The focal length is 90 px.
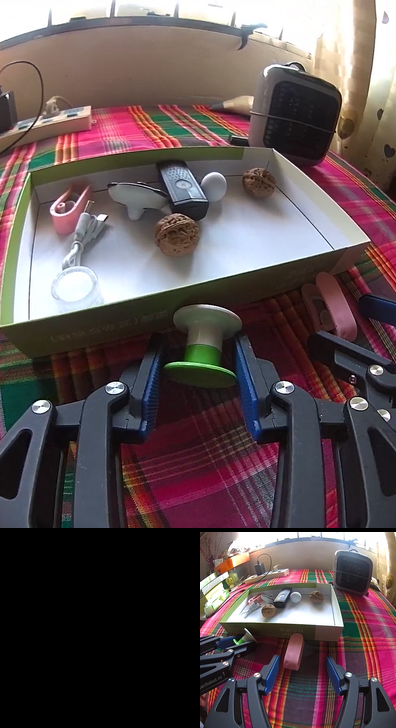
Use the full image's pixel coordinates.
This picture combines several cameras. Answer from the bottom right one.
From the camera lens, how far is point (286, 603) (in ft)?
0.663

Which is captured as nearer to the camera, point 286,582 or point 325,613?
point 325,613

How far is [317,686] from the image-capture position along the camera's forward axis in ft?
0.321

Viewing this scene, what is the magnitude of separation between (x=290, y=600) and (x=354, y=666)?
0.183 metres

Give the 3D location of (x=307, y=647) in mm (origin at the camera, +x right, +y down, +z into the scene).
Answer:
(14, 26, 136)

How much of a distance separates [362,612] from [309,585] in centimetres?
14.4

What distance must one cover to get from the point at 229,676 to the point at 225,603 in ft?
1.217

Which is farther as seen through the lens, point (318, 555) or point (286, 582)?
point (318, 555)

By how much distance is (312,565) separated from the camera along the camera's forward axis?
0.473 metres

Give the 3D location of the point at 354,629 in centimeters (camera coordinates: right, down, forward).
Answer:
(10.3, -0.2, 14.7)

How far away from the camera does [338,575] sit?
8.21 inches

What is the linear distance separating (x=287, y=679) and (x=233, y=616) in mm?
197

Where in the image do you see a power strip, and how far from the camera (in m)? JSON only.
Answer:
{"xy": [268, 575], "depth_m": 0.383}

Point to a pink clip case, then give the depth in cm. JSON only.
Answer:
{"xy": [294, 654], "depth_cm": 10.8}

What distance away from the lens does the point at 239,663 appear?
12.7 centimetres

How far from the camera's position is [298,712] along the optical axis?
0.255ft

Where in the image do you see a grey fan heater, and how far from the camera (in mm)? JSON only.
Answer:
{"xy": [352, 573], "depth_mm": 182}

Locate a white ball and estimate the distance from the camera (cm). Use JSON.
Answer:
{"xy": [295, 597], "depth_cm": 19.9}

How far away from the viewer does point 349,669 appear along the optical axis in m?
0.105

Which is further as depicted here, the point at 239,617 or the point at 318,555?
the point at 318,555

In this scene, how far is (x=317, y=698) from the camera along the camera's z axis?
0.087 meters
